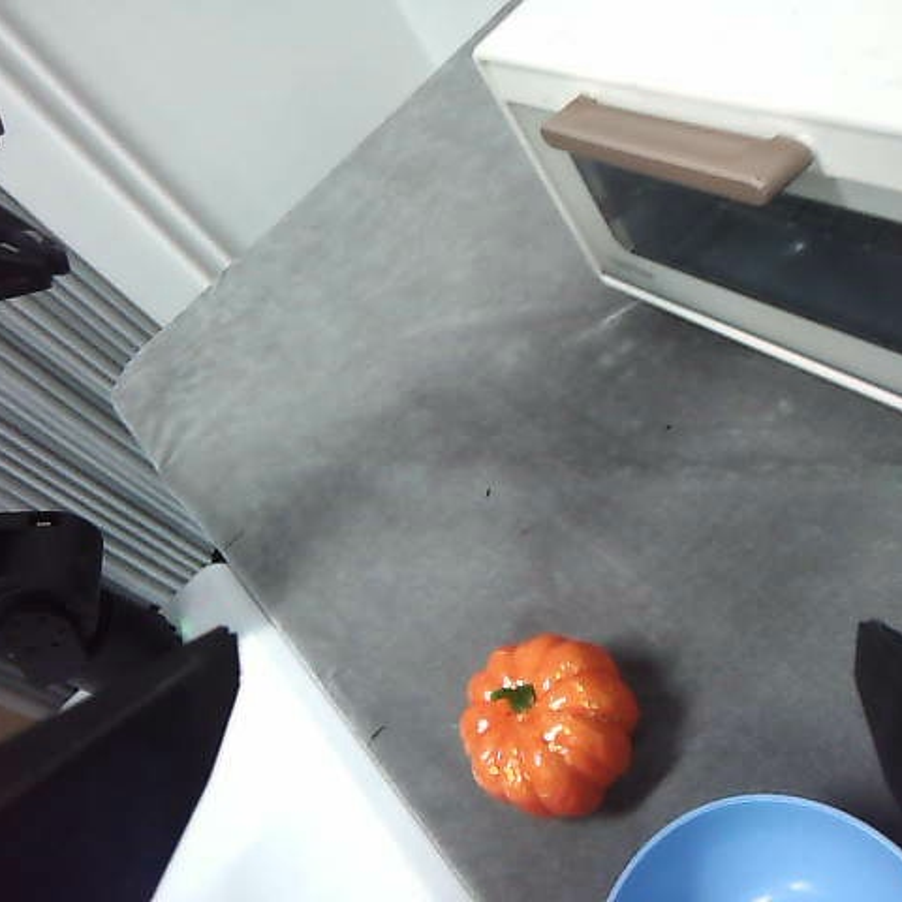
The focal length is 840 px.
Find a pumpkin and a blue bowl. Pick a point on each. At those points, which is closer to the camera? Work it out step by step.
Pumpkin: at (551, 718), depth ≈ 37.7 cm
Blue bowl: at (746, 846), depth ≈ 34.1 cm
Comparison: 34.1 < 37.7
Closer to the camera: blue bowl
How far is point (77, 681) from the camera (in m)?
0.499
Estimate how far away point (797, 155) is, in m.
0.309
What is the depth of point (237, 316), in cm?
80.0
